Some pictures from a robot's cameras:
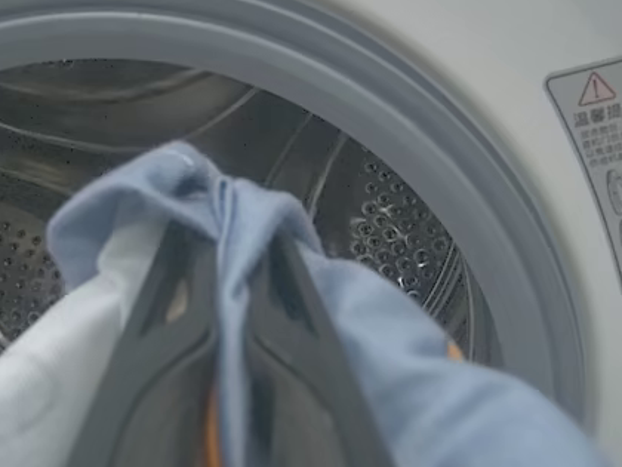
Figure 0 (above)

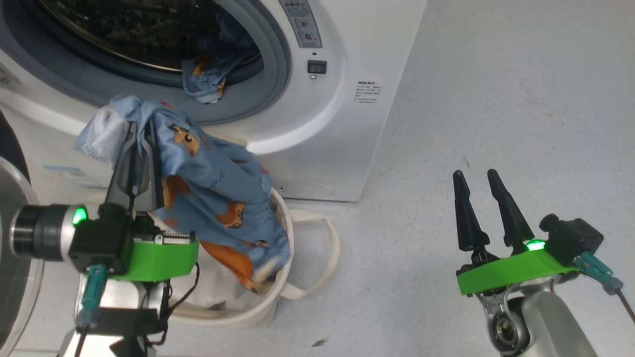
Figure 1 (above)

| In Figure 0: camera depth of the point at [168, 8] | 21.1 cm |
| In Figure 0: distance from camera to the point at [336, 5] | 21.3 cm |
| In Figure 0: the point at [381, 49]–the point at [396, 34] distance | 0.6 cm |
